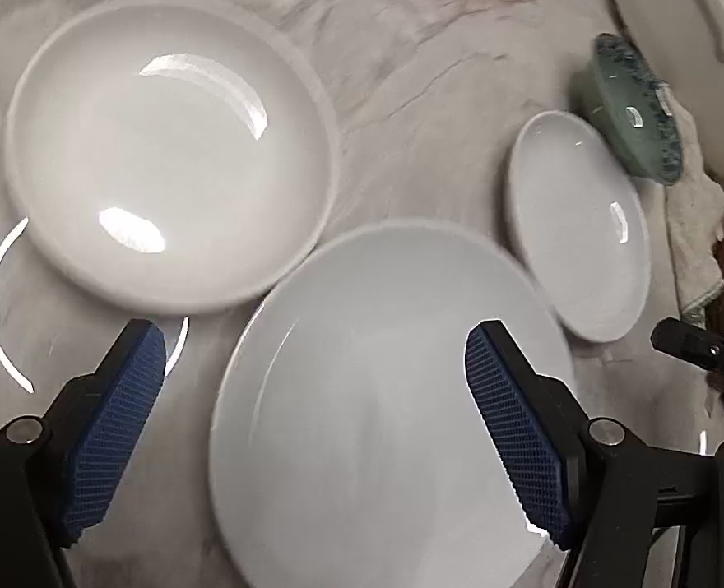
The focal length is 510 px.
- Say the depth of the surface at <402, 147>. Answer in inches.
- 11.5in
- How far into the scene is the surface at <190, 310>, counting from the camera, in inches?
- 8.2in
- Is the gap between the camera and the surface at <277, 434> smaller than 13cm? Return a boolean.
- false
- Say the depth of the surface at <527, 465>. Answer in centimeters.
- 9.4cm
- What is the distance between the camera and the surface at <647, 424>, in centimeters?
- 37.2cm
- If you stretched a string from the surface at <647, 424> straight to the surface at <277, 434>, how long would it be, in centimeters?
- 31.7cm
